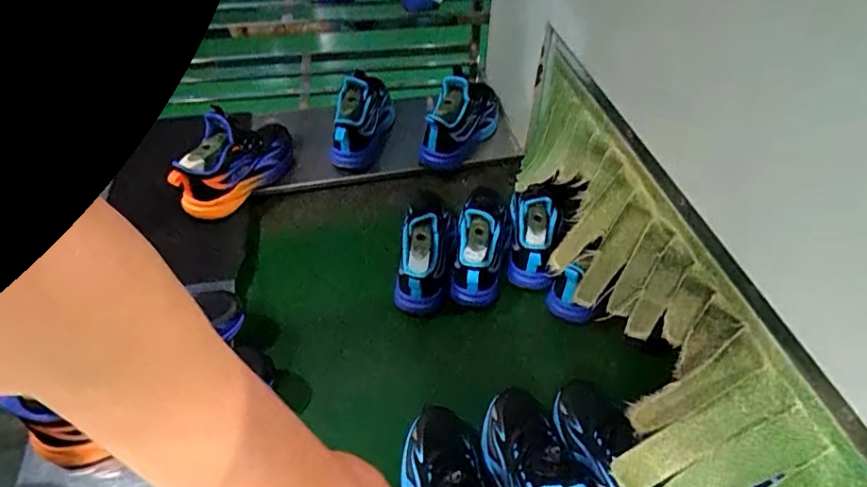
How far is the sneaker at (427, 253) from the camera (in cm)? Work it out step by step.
Edges: (431, 203), (418, 316)
True span across the view ≈ 17.7 cm
Span in the image = √((431 - 418)² + (316 - 203)²) = 114 px
Focal length ≈ 530 px
Distance from the camera = focal length · true span / span in the image = 530 · 17.7 / 114 = 82.3 cm
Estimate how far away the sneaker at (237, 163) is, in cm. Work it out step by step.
Edges: (269, 123), (202, 219)
True span across the view ≈ 20.1 cm
Span in the image = √((269 - 202)² + (219 - 123)²) = 117 px
Distance from the camera = focal length · true span / span in the image = 530 · 20.1 / 117 = 91.1 cm
